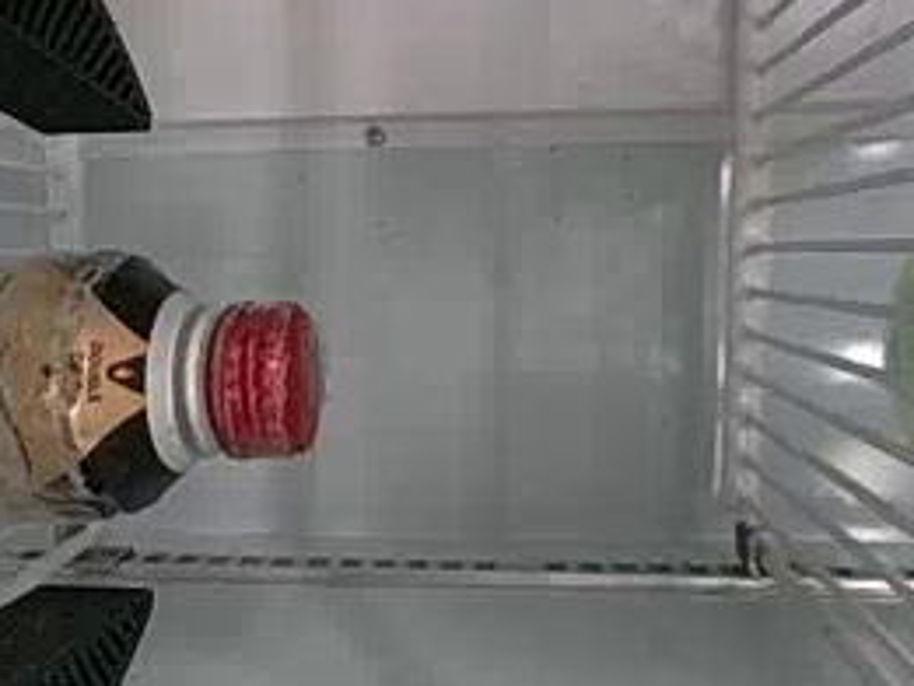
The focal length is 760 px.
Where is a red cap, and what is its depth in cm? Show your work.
Location: (267, 383)
Opposite edges: (266, 306), (266, 456)
Apparent size = 456 - 306 = 150 px
True size ≈ 3.4 cm
Distance = focal length · true size / apparent size = 760 · 3.4 / 150 = 17.2 cm
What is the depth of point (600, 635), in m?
0.262
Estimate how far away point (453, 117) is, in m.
0.324
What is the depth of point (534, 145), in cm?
32.9
